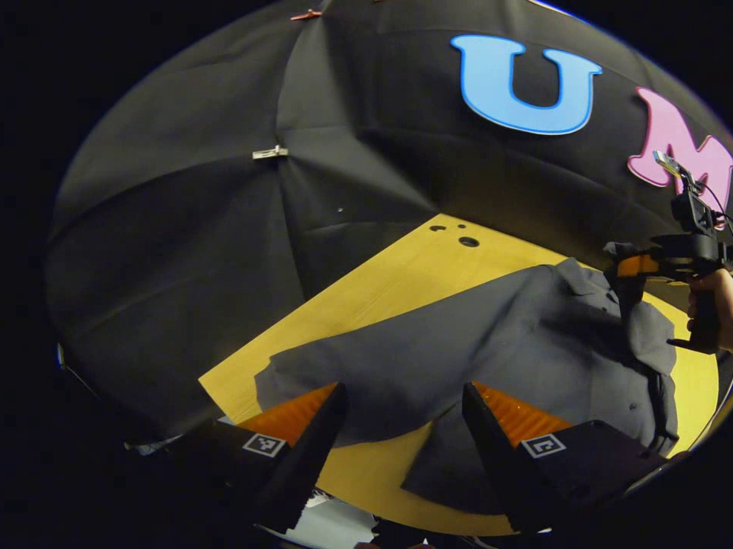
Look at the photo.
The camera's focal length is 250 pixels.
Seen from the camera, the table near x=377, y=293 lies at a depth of 0.411 m.
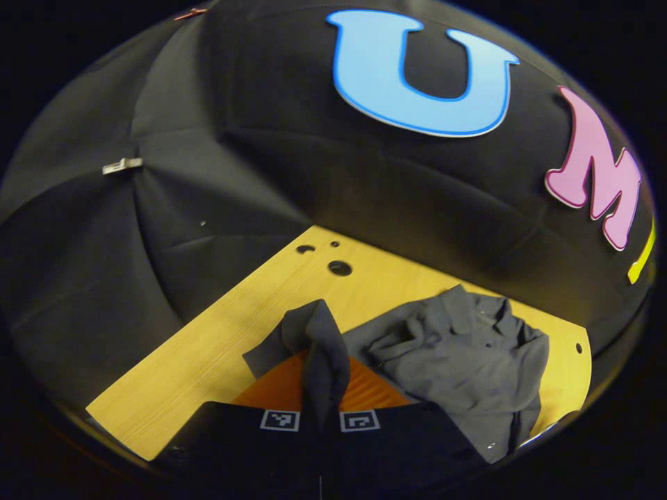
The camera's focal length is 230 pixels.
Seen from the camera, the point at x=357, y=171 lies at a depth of 0.415 m.
